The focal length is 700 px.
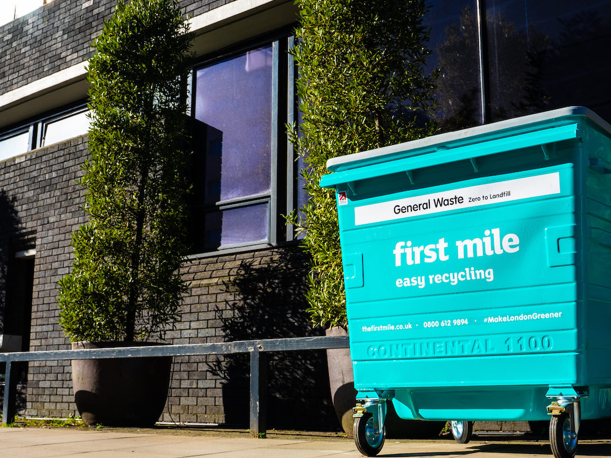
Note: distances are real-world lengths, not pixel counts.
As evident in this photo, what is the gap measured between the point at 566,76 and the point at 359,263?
332 centimetres

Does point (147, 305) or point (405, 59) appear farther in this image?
point (147, 305)

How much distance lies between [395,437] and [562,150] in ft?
9.17

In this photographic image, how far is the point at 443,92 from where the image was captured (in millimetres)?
6838

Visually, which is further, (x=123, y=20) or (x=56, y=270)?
(x=56, y=270)

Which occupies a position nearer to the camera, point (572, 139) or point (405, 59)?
point (572, 139)

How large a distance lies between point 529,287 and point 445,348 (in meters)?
0.57

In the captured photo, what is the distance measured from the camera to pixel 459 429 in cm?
481

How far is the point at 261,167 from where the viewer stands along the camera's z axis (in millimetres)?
8106

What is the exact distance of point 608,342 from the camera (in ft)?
11.6

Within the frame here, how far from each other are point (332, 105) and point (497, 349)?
2996mm

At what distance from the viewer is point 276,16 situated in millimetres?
8245

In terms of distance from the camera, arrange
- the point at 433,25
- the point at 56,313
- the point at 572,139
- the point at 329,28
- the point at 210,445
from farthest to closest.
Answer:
1. the point at 56,313
2. the point at 433,25
3. the point at 329,28
4. the point at 210,445
5. the point at 572,139

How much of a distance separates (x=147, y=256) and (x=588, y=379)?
16.8 ft

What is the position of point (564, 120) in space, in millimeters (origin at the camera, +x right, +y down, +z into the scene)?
(1280, -538, 3434)

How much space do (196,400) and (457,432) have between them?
3.73 meters

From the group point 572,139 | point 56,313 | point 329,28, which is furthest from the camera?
point 56,313

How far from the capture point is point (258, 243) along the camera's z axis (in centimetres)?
785

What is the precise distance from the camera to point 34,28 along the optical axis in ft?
36.2

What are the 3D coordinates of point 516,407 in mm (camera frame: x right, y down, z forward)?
(1092, 926, 3580)

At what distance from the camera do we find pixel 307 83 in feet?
20.8

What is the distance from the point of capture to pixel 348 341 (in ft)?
15.3

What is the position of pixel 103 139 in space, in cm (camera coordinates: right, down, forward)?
(-213, -94, 762)
